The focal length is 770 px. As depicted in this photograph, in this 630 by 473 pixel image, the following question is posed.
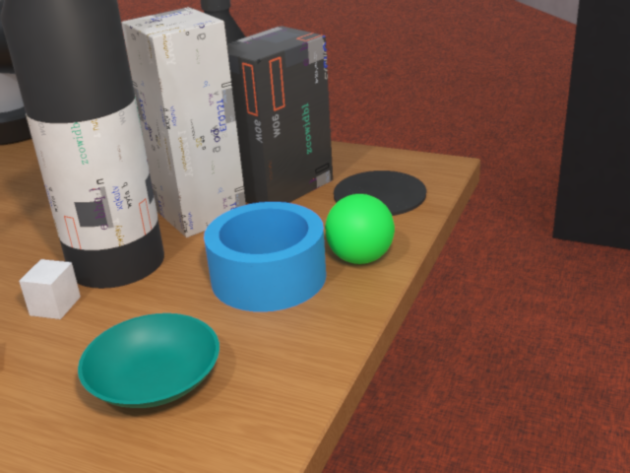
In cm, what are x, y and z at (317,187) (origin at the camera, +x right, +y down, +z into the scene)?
(0.3, -5.1, 81.8)

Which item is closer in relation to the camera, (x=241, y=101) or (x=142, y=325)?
(x=142, y=325)

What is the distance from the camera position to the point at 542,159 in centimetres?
281.0

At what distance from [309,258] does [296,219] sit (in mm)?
60

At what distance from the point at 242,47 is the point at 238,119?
2.68 inches

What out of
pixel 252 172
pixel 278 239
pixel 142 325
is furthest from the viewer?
pixel 252 172

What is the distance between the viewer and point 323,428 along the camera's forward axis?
51.8 centimetres

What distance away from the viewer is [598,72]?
2045mm

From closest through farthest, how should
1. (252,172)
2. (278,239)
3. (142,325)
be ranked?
(142,325), (278,239), (252,172)

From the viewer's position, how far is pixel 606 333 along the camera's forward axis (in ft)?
6.368

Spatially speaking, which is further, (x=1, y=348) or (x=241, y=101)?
(x=241, y=101)

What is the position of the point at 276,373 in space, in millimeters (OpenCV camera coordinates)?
(-29, 101, 568)

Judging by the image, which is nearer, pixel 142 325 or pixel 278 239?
pixel 142 325

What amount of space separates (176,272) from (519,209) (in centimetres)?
197.7

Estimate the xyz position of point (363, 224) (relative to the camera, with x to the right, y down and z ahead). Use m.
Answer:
(0.041, -0.010, 0.650)

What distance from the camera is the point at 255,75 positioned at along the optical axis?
70.5cm

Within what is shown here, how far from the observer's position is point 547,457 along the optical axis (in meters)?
1.607

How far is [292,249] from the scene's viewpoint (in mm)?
624

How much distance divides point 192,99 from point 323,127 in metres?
0.157

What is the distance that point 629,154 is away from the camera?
6.950 ft

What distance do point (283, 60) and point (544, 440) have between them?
1.216m

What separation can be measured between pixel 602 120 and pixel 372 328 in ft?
5.614

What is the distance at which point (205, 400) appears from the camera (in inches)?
21.58
